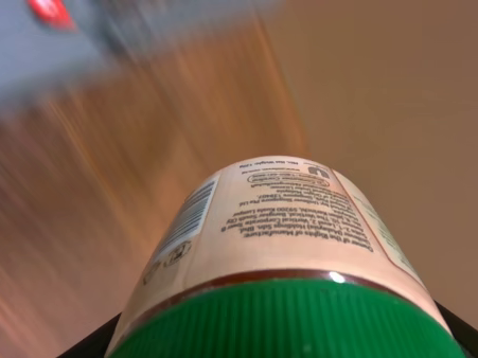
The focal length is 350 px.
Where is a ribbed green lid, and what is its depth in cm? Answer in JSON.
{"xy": [284, 329], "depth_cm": 6.0}
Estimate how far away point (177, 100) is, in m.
0.49
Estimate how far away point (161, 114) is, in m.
0.47
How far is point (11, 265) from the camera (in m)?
0.35
